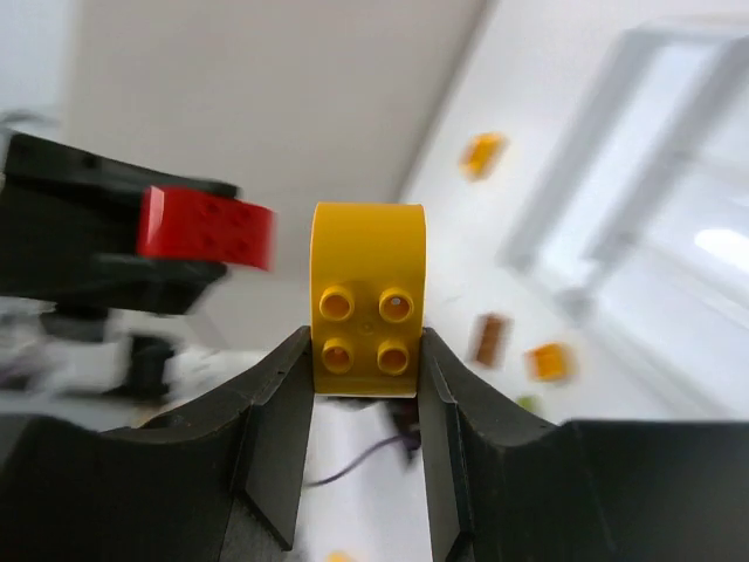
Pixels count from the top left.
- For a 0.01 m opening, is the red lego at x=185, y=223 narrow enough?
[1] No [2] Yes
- 1
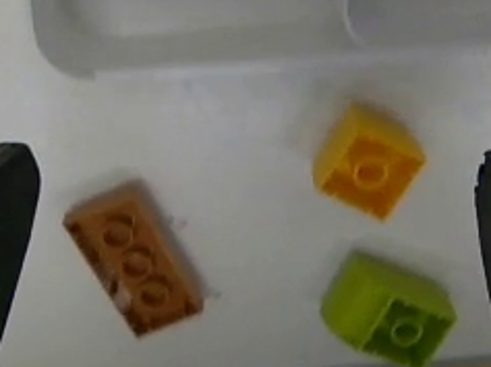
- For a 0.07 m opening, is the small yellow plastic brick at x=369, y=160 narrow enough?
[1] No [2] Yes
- 2
